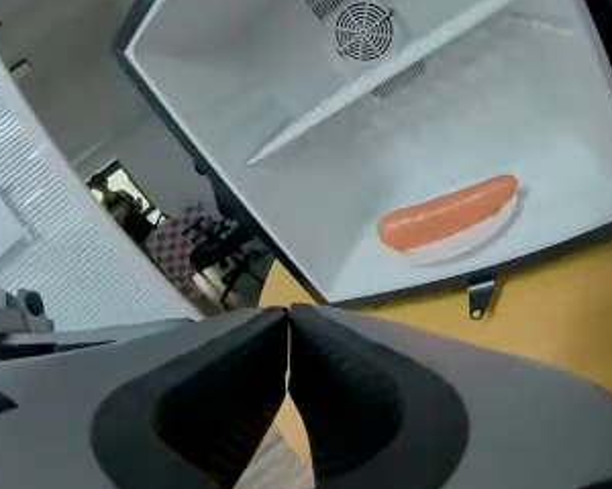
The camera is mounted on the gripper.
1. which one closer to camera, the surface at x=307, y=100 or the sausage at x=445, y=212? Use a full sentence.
Between the surface at x=307, y=100 and the sausage at x=445, y=212, the one that comes first in depth is the sausage at x=445, y=212.
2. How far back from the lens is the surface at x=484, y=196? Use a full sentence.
The surface at x=484, y=196 appears at a camera distance of 30.9 cm.
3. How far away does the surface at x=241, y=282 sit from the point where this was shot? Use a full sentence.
The estimated depth of the surface at x=241, y=282 from the camera is 253.8 cm.
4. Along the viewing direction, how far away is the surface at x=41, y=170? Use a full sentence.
The camera sees the surface at x=41, y=170 at a depth of 92.8 cm.
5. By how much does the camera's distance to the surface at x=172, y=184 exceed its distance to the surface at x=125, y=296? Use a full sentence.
The camera's distance to the surface at x=172, y=184 is greater than its distance to the surface at x=125, y=296 by 173.0 cm.
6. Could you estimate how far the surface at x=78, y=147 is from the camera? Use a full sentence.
In this image, the depth of the surface at x=78, y=147 is roughly 241.3 cm.
